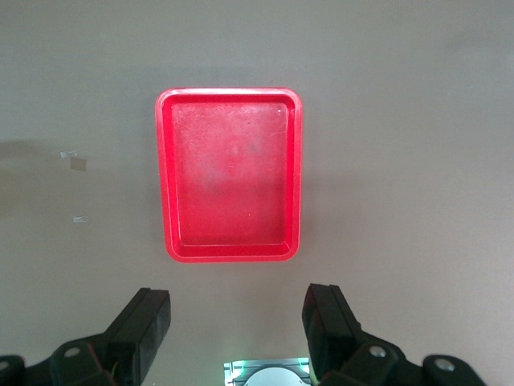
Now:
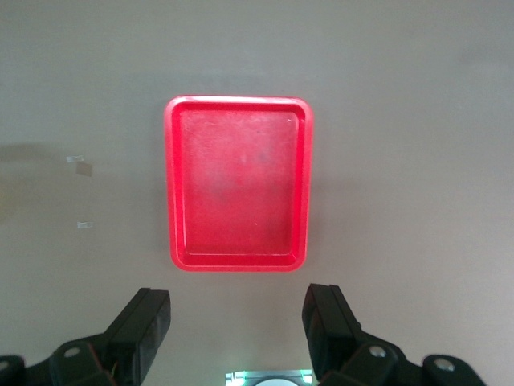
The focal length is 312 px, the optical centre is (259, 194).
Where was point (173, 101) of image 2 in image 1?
[164, 94]
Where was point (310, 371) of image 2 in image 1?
[307, 361]
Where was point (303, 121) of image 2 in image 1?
[292, 111]
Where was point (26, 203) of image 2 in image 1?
[22, 199]
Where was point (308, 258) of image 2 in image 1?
[302, 247]
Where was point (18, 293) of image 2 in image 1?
[17, 289]
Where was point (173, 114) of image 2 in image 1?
[164, 107]
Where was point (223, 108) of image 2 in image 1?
[213, 100]
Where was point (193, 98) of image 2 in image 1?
[184, 91]
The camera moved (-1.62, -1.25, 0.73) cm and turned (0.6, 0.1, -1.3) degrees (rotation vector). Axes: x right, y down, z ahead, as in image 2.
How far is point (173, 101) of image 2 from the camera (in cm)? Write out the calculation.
In image 1: (164, 94)
Lens distortion: small
Without the rotation = (164, 94) rotated by (-0.6, -0.1, 1.3) degrees = (166, 95)
Parallax in x = 166 - 173 = -7 px, too small to triangulate
Depth ≈ 54.2 cm
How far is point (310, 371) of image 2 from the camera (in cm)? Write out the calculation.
In image 1: (307, 361)
Lens distortion: small
Without the rotation = (307, 361) rotated by (-0.6, -0.1, 1.3) degrees = (303, 366)
Parallax in x = 303 - 310 = -7 px, too small to triangulate
Depth ≈ 70.4 cm
